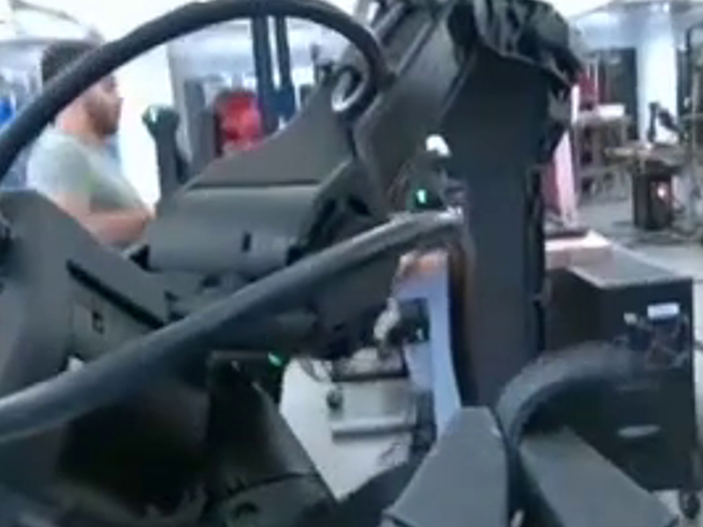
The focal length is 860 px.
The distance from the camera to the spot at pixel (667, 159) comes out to 481.8 cm.
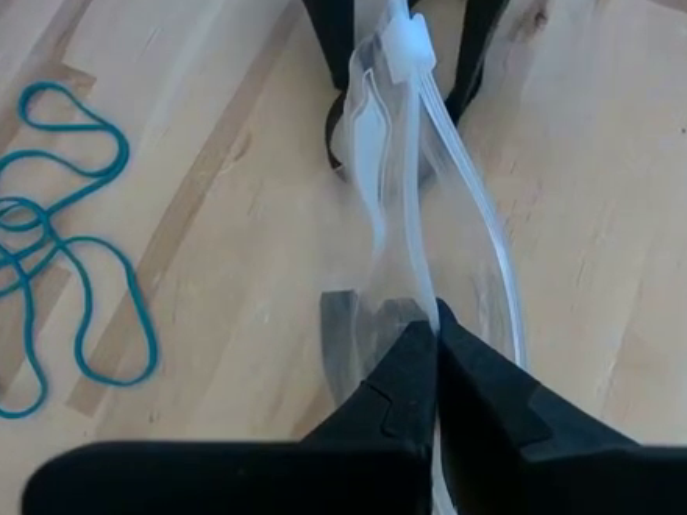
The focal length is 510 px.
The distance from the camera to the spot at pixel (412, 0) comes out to 28.8 cm.
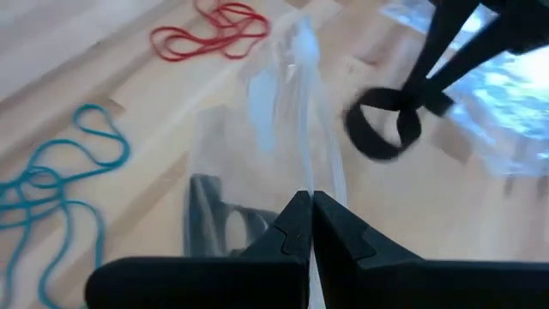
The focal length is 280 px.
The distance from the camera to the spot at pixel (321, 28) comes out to 35.5 cm.
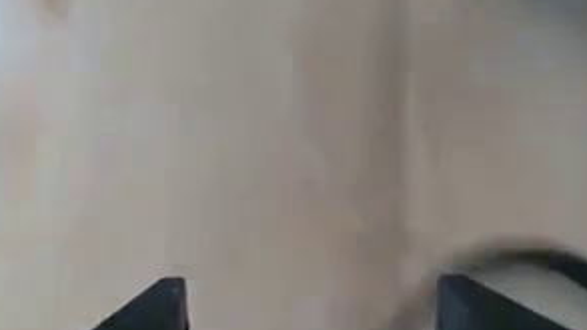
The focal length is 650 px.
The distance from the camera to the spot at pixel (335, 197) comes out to 19.7 cm.
